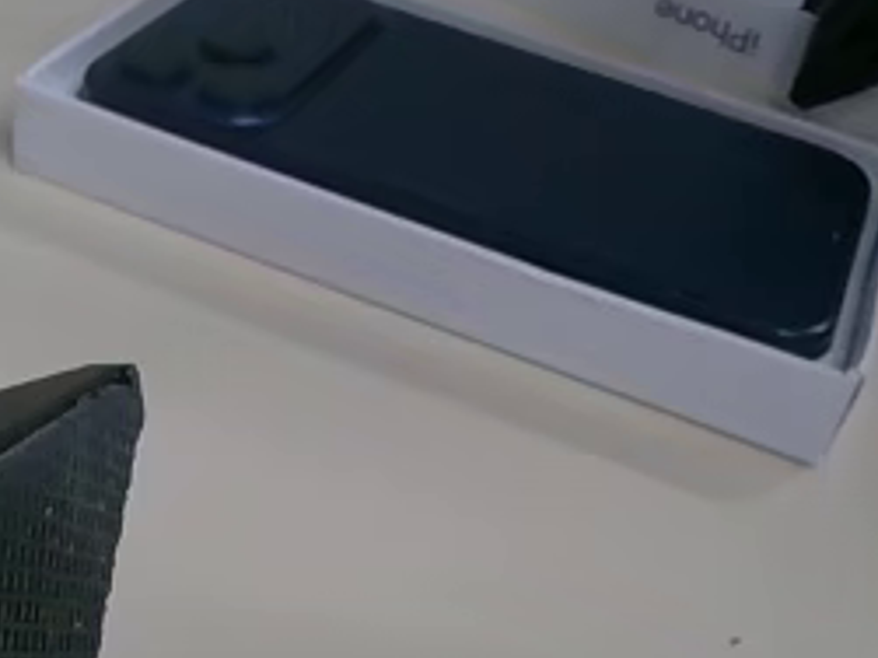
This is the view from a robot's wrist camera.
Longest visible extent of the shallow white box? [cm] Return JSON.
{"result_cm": 17.0}

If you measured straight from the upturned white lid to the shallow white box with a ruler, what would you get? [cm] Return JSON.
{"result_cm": 15.5}

